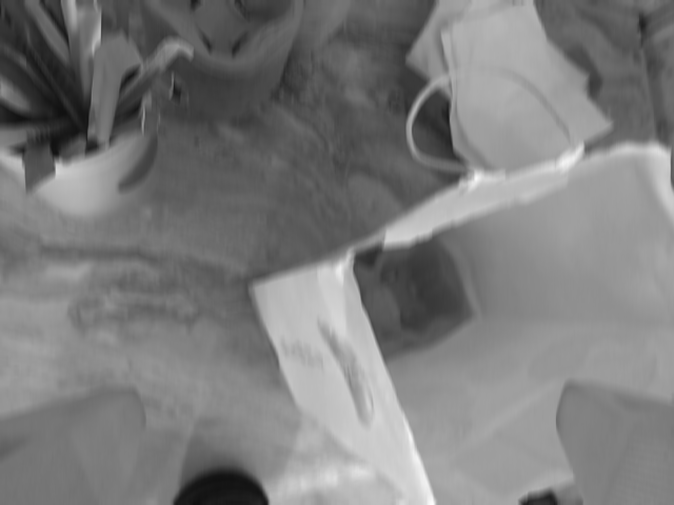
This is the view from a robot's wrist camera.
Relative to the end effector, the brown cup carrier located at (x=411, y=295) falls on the right.
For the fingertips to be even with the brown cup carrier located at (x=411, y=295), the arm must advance 328 millimeters.
